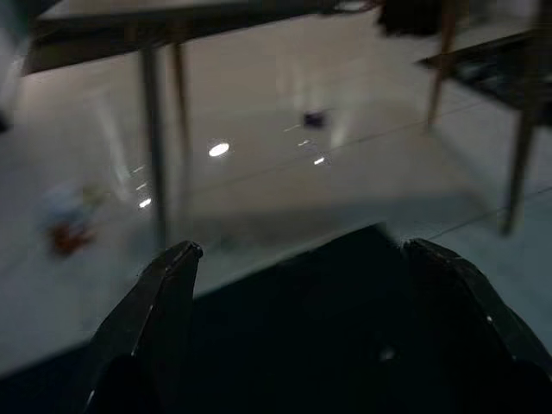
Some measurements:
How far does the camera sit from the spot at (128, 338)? approximately 2.7 in
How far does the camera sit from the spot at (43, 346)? approximately 33.8 in
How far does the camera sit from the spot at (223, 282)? approximately 37.3 in
